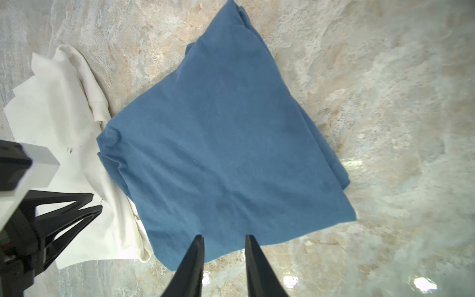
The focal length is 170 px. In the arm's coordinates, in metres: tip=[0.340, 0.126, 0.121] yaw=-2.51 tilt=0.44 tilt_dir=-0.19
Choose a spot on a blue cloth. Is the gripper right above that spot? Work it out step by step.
Blue cloth: at (223, 162)
Spot straight below the gripper: (256, 186)
Offset right in the image ≈ -0.036 m
Offset up in the image ≈ 0.023 m
Image right, in the arm's axes = (cos(yaw), sin(yaw)) = (cos(-2.51), sin(-2.51)) = (-0.807, -0.590)
Image up, in the arm's axes = (-sin(yaw), cos(yaw)) = (0.590, -0.807)
Move = offset right × image right + offset up × image up = -0.036 × (-0.807, -0.590) + 0.023 × (0.590, -0.807) = (0.043, 0.003) m
Target = tip + move = (0.340, 0.126) + (0.043, 0.003) = (0.383, 0.129) m
Distance to move = √(0.043² + 0.003²) = 0.043 m
Lined up (within 0.02 m)? 0.043 ≥ 0.02, so no
